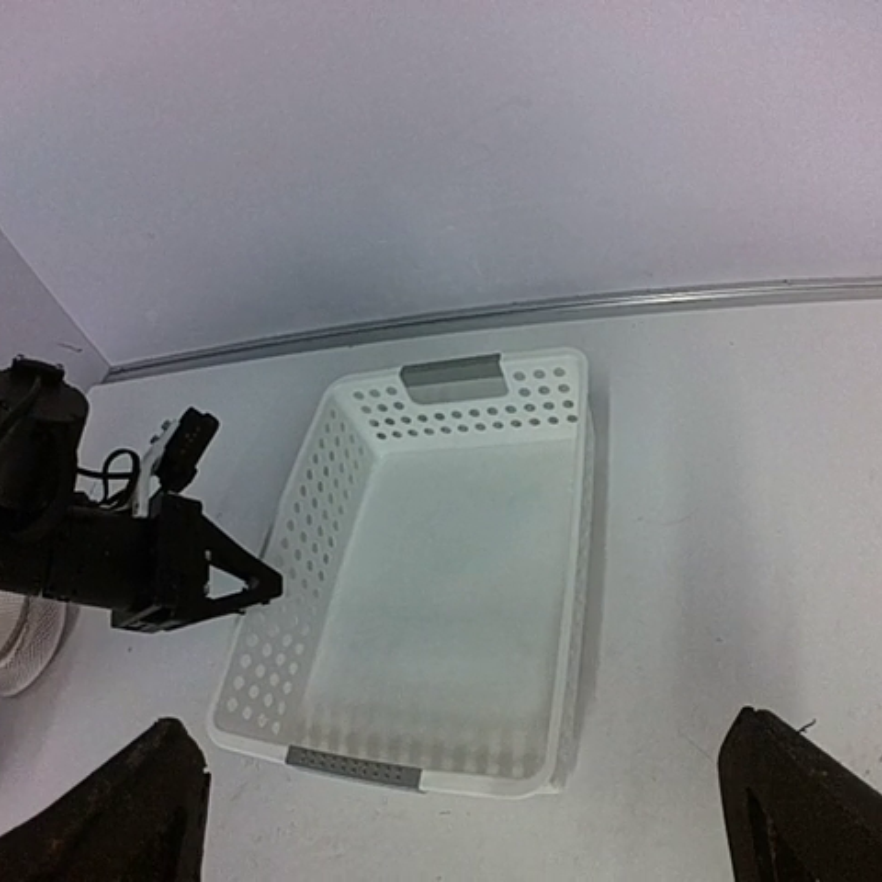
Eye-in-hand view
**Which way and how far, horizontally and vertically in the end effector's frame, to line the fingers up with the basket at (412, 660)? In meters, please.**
left by 0.035; down by 0.240

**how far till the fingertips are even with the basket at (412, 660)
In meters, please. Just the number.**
0.256

